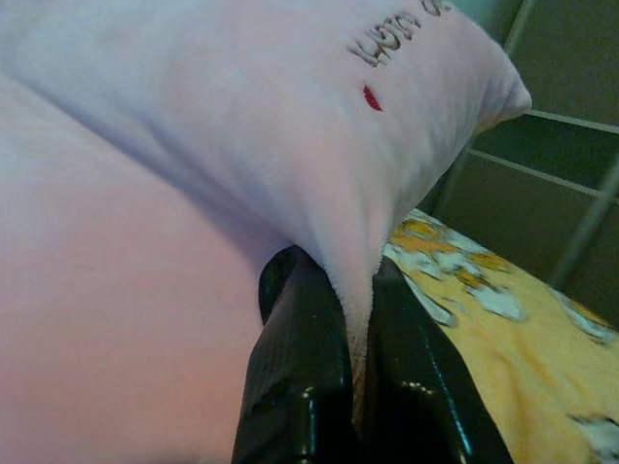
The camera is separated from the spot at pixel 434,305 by 28.7 in.
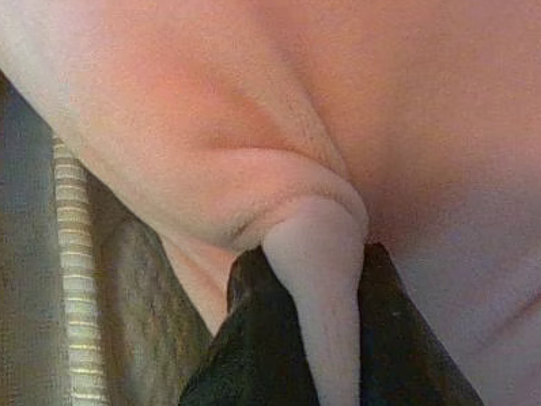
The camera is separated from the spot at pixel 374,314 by 2.7 in.
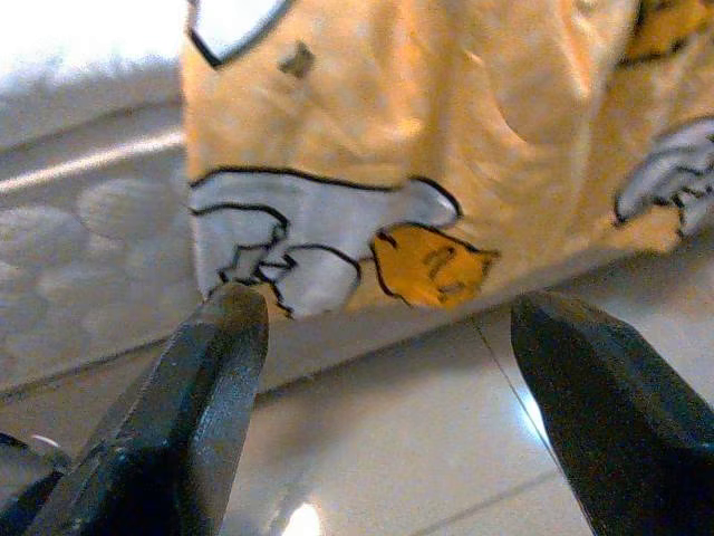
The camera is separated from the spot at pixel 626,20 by 13.9 in.
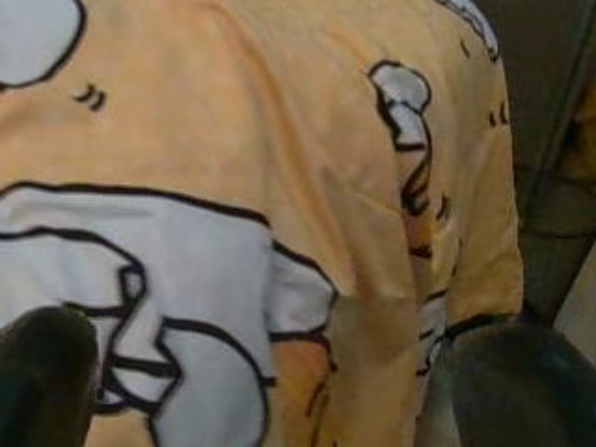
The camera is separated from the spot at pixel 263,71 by 20.5 in.
